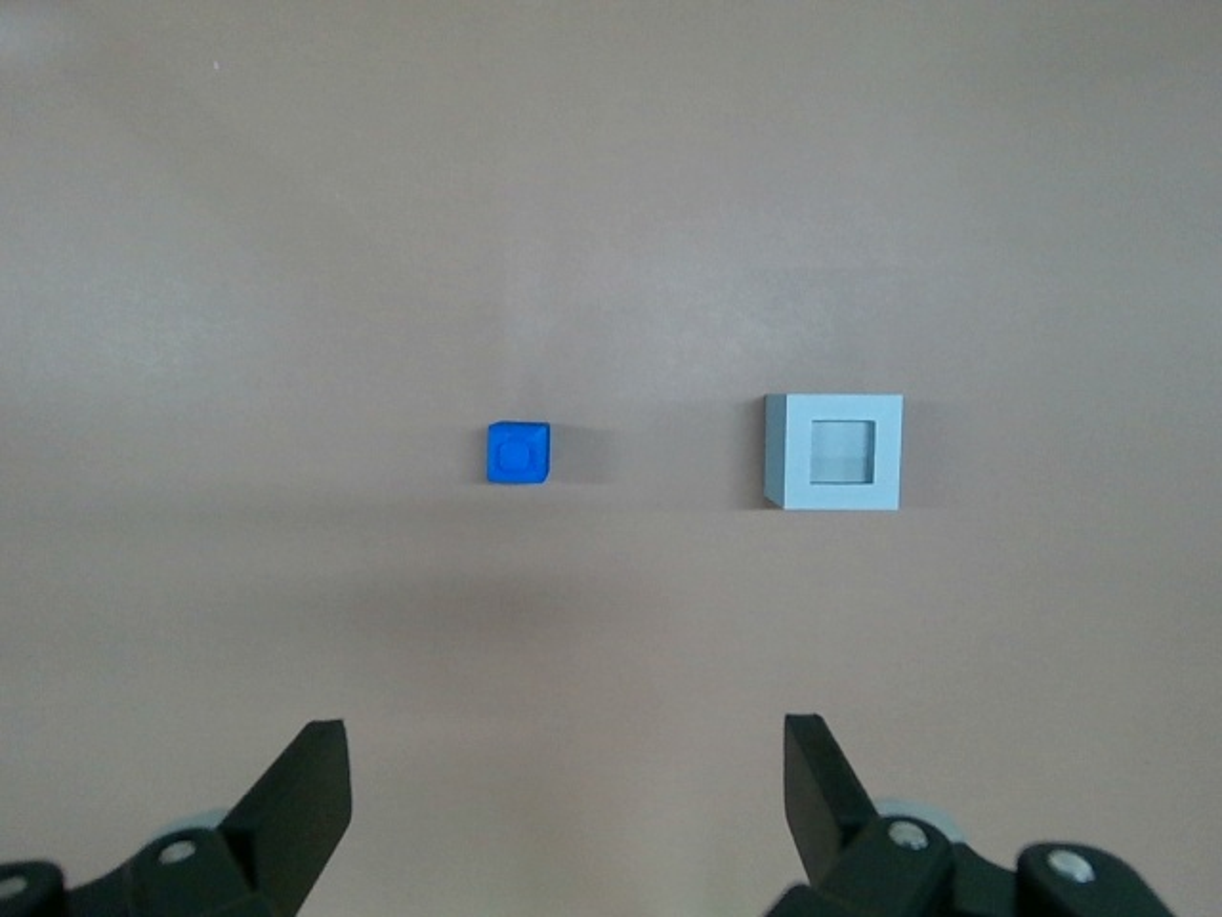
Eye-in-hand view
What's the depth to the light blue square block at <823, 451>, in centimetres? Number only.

57.8

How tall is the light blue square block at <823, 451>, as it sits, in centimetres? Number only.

8.0

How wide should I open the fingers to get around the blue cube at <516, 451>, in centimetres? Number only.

4.8

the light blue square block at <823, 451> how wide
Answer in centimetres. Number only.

10.5

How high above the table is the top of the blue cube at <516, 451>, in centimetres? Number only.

7.3

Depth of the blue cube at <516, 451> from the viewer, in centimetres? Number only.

57.6

